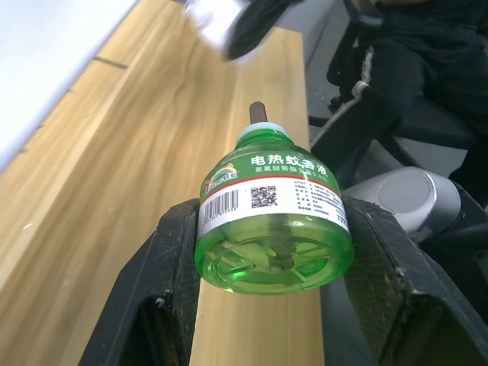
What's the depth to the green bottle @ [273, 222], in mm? ~67 mm
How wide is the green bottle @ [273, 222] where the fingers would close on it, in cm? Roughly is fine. ~5 cm
